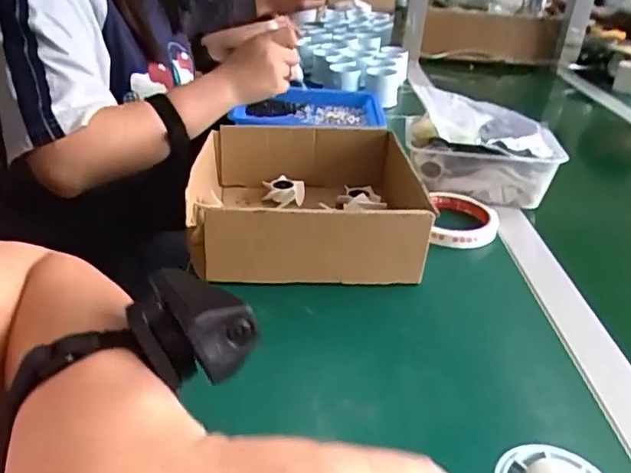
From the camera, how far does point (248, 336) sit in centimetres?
23.1

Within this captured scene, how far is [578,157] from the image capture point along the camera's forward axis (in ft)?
6.768

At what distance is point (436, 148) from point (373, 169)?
3.24 inches

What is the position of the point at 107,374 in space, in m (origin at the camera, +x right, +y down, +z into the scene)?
(-0.076, 0.050, 0.208)

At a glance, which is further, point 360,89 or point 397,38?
point 397,38

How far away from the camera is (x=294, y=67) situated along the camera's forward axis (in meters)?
0.696

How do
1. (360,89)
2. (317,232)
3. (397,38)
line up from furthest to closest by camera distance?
(397,38) → (360,89) → (317,232)

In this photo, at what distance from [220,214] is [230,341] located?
0.217 m

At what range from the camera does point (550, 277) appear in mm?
671

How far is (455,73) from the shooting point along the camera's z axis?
120.0 centimetres

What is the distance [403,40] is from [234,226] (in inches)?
33.18

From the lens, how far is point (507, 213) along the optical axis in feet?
2.063

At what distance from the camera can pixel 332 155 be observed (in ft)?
2.058

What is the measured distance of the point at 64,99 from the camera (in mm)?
600

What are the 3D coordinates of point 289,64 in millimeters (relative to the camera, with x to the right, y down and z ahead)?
(-30, -202, 669)

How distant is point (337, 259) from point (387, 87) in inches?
22.22

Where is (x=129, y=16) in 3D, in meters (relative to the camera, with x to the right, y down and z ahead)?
(-0.224, -0.264, 0.683)

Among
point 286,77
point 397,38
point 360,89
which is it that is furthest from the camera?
point 397,38

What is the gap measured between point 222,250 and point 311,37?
0.817 m

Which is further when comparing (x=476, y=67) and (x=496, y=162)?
(x=476, y=67)

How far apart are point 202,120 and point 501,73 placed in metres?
0.783

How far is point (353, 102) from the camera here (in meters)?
0.911

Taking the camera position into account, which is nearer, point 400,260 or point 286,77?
point 400,260
